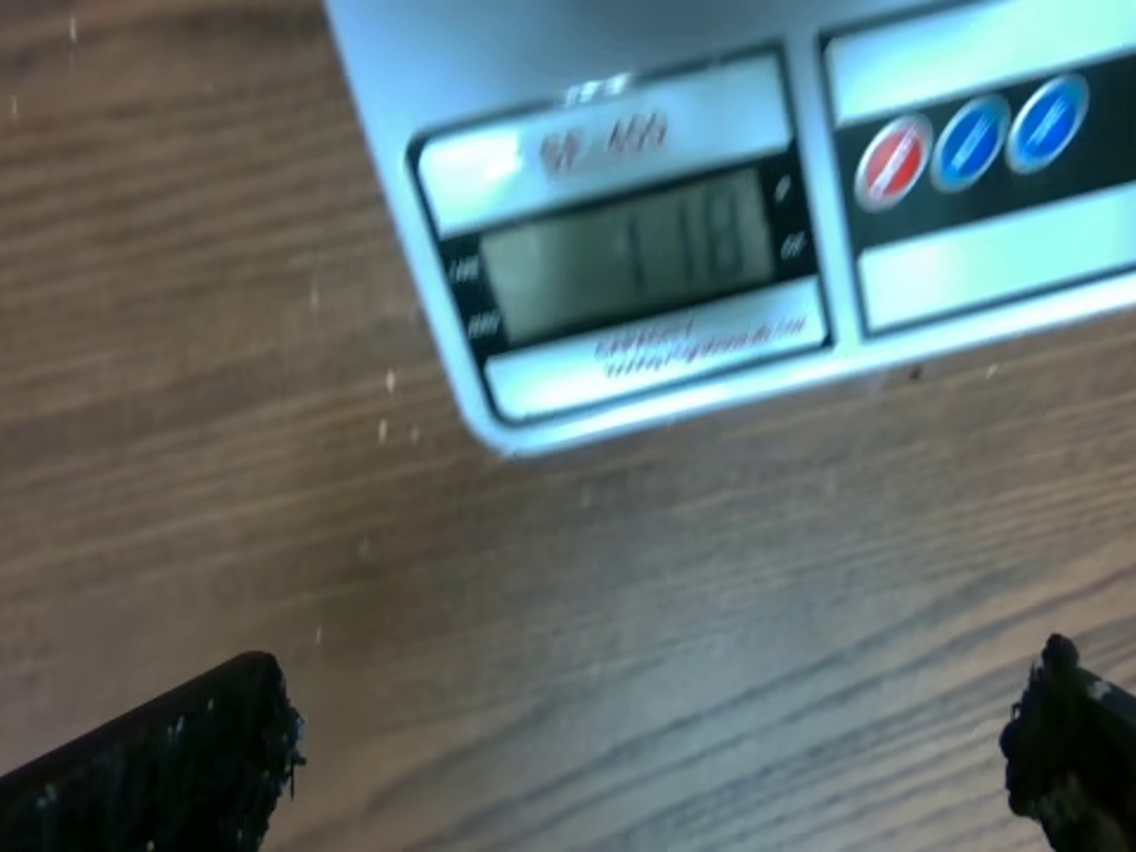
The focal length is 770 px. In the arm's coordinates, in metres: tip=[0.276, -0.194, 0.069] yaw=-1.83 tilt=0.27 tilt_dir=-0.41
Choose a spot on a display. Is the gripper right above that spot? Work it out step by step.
Display: pixel (633, 259)
Spot straight below the gripper: (650, 515)
Offset right in the picture ≈ -0.004 m
Offset up in the picture ≈ 0.055 m
Picture right, in the arm's axes = (cos(yaw), sin(yaw)) = (cos(-1.83), sin(-1.83)) = (-0.256, -0.967)
Picture up, in the arm's axes = (-sin(yaw), cos(yaw)) = (0.967, -0.256)
Move = offset right · picture right + offset up · picture up = -0.004 · (-0.256, -0.967) + 0.055 · (0.967, -0.256) = (0.054, -0.010) m
Goal = tip + move = (0.276, -0.194) + (0.054, -0.010) = (0.330, -0.204) m
Distance to move = √(0.054² + (-0.010)²) = 0.055 m
Lined up (within 0.02 m)? 0.055 ≥ 0.02, so no
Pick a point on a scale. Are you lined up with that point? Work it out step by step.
Scale: pixel (744, 199)
Spot straight below the gripper: (650, 515)
Offset right in the picture ≈ 0.016 m
Offset up in the picture ≈ 0.065 m
Picture right, in the arm's axes = (cos(yaw), sin(yaw)) = (cos(-1.83), sin(-1.83)) = (-0.256, -0.967)
Picture up, in the arm's axes = (-sin(yaw), cos(yaw)) = (0.967, -0.256)
Move = offset right · picture right + offset up · picture up = 0.016 · (-0.256, -0.967) + 0.065 · (0.967, -0.256) = (0.059, -0.032) m
Goal = tip + move = (0.276, -0.194) + (0.059, -0.032) = (0.335, -0.226) m
Distance to move = √(0.059² + (-0.032)²) = 0.067 m
Lined up (within 0.02 m)? 0.067 ≥ 0.02, so no
